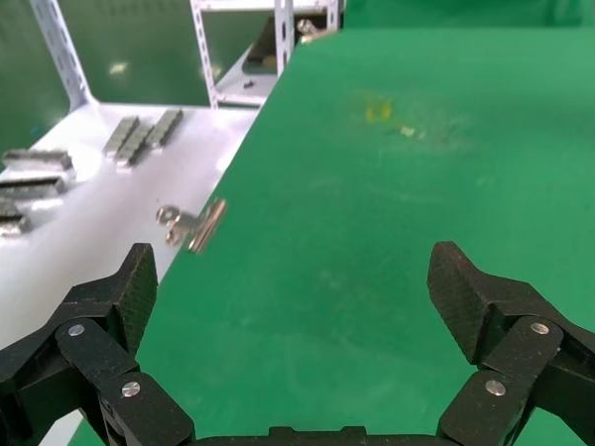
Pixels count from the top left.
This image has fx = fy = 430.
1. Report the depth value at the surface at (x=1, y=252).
The picture puts the surface at (x=1, y=252) at a depth of 60 cm.
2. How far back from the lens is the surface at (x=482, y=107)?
Along the camera's viewing axis, the surface at (x=482, y=107) is 57 cm out.
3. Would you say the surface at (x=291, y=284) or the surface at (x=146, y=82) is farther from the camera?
For the surface at (x=291, y=284) versus the surface at (x=146, y=82), the deeper object is the surface at (x=146, y=82).
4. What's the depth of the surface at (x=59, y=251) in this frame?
The surface at (x=59, y=251) lies at roughly 60 cm from the camera.
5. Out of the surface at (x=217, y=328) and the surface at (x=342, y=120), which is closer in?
Between the surface at (x=217, y=328) and the surface at (x=342, y=120), the one closer to the camera is the surface at (x=217, y=328).
